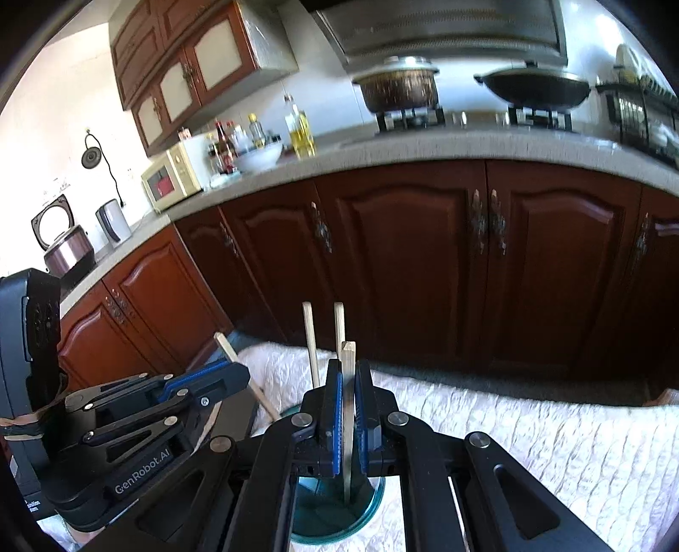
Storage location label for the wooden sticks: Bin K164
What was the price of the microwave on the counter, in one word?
Unknown
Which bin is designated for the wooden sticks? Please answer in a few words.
Bin K164
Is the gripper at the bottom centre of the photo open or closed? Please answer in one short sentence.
The gripper is nearly closed, with its jaws around a thin wooden stick.
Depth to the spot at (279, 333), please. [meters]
roughly 1.153m
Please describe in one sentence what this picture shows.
The picture shows a kitchen with dark reddish-brown cabinets and cookware on a grey counter, while a black gripper in the foreground is positioned at wooden sticks in a teal container on a white quilted cloth.
